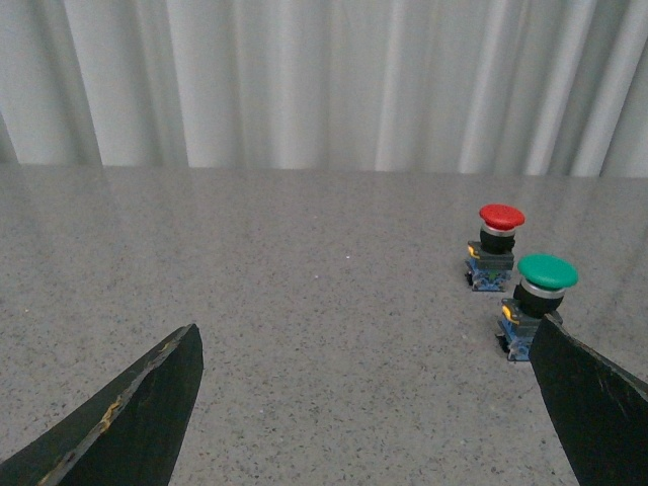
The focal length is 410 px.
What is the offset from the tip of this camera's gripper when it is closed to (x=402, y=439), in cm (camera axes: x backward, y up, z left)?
(-14.0, -9.3, -3.9)

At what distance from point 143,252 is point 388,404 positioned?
0.987 feet

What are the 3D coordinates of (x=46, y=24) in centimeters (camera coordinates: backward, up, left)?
(-60.2, 33.7, 41.7)

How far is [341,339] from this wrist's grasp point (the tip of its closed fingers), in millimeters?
221

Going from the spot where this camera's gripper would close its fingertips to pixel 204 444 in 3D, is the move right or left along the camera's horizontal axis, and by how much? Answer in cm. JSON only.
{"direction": "left", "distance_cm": 8.0}

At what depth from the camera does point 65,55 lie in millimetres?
618

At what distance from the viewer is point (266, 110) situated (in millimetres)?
643

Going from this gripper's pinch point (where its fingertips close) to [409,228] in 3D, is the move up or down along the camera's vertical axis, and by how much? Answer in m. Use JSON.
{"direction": "up", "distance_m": 0.046}

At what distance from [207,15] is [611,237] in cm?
61.2

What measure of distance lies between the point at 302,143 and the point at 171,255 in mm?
319

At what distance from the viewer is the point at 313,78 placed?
2.022 feet

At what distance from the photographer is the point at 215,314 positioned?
0.342 metres

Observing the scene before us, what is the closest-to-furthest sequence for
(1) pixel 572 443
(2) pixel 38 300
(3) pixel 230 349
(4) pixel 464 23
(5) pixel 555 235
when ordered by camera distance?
(1) pixel 572 443, (3) pixel 230 349, (2) pixel 38 300, (5) pixel 555 235, (4) pixel 464 23

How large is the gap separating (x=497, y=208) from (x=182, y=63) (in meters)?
0.496

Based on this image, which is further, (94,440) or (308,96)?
(308,96)

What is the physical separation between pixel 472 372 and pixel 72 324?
12.42 inches

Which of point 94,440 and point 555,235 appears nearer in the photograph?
point 94,440

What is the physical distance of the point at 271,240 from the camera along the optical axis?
1.491 feet

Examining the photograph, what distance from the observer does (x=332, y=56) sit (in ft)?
2.004

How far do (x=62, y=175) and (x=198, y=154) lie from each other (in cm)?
21.0

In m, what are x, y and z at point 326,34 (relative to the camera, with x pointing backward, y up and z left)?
(-0.595, 0.317, -0.004)

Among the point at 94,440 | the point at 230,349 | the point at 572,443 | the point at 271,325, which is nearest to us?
the point at 94,440

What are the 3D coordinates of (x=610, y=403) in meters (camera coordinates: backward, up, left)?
(-0.076, -0.029, -0.054)

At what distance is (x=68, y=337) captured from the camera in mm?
314

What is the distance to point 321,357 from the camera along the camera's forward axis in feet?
0.981

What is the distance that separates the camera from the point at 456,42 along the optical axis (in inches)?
23.45

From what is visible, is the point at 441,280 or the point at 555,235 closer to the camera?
the point at 441,280
